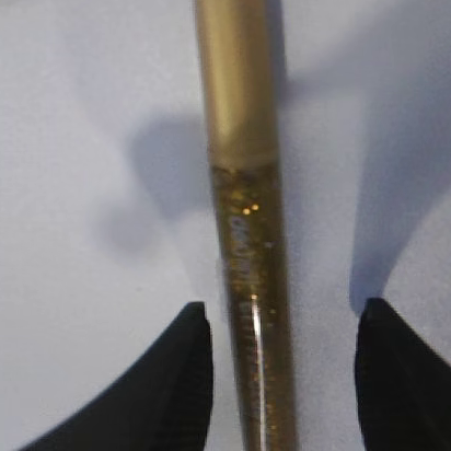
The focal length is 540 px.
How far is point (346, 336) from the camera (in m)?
0.132
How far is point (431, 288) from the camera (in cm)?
12.3
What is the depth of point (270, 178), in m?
0.105
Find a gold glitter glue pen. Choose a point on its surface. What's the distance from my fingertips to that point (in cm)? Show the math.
Where the fingertips would meet: at (281, 316), depth ≈ 12.1 cm
Gold glitter glue pen: at (230, 4), depth ≈ 9.1 cm
Forward = object depth - fingertip depth = 9.1 - 12.1 = -3.0 cm
Right of the fingertips ≈ -0.8 cm
Down from the fingertips ≈ -5.9 cm
Distance = sqrt(forward^2 + right^2 + down^2) = sqrt((-3.0)^2 + (-0.8)^2 + (-5.9)^2) = 6.7 cm
